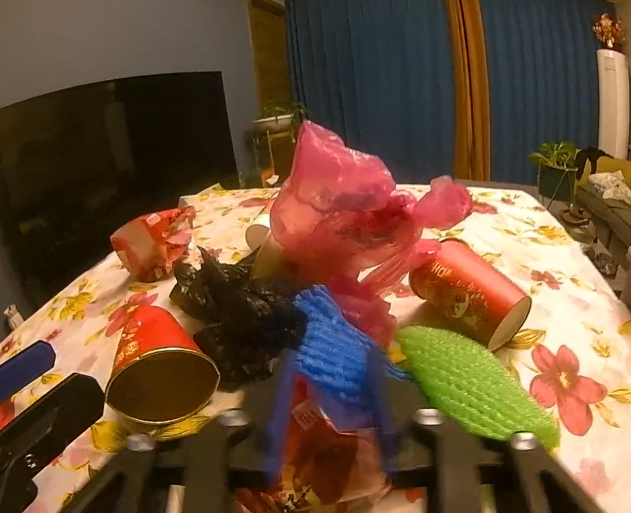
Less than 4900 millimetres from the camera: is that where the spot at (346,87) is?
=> yes
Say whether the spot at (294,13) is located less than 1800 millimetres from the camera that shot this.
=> no
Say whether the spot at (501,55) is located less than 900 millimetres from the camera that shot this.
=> no
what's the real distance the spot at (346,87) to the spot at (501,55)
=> My estimate is 1622 millimetres.
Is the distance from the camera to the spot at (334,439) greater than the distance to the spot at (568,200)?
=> no
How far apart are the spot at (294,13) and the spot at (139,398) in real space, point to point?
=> Around 3688 millimetres.
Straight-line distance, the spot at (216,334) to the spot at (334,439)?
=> Close to 139 millimetres.
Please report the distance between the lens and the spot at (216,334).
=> Close to 223 millimetres.
